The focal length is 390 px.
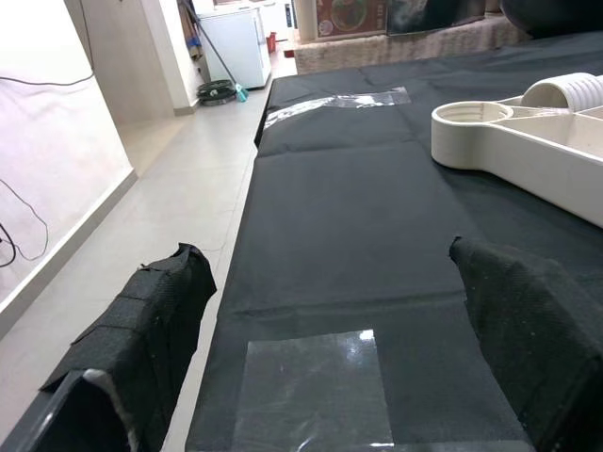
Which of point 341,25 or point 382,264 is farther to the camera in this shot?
point 341,25

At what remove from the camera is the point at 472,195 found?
0.270m

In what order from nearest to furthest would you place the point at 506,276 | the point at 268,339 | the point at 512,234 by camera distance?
the point at 506,276 → the point at 268,339 → the point at 512,234

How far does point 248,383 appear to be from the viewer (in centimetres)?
16.5

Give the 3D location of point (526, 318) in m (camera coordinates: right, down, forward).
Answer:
(0.041, 0.017, 0.072)

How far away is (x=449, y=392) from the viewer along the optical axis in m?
0.149

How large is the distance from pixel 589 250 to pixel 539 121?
116mm

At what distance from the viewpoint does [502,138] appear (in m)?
0.275

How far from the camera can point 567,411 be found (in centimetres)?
6.2

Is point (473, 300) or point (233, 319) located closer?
point (473, 300)

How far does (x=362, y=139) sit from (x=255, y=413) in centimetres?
28.6

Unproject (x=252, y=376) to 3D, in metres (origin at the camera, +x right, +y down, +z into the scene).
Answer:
(-0.024, 0.064, 0.168)

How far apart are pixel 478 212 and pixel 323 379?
15.5cm

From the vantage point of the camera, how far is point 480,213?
0.250 m

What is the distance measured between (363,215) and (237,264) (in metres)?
0.090

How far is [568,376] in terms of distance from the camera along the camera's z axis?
2.42 inches

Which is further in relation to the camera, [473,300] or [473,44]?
[473,44]

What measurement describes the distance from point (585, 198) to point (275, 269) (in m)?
0.186

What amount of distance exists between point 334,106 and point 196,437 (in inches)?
16.52

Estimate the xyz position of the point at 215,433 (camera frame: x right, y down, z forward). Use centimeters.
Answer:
(-3.5, 7.8, 14.7)

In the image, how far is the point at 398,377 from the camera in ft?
0.518

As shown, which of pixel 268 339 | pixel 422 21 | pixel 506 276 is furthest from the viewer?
pixel 422 21

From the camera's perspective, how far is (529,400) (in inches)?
2.83
